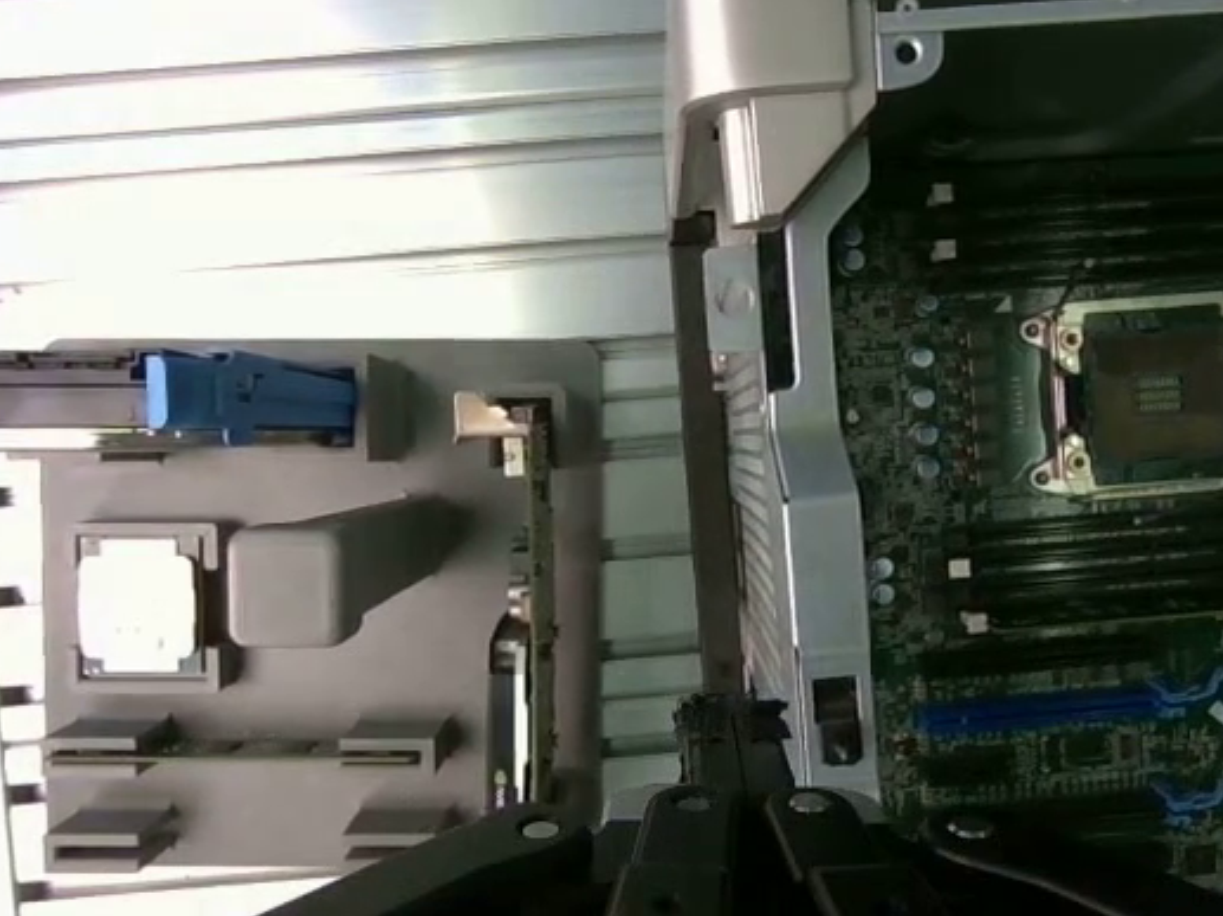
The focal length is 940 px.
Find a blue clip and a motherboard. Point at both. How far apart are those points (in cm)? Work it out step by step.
Blue clip: pixel (233, 394), depth: about 23.0 cm
Motherboard: pixel (1141, 382), depth: about 35.1 cm
Offset across the image: about 28.6 cm
Depth offset = 35.1 - 23.0 = 12.1 cm
Distance = sqrt(offset across the image^2 + depth offset^2) = sqrt(28.6^2 + 12.1^2) = 31.1 cm
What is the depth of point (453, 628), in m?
0.365
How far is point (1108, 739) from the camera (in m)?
0.356
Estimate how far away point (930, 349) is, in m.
0.350
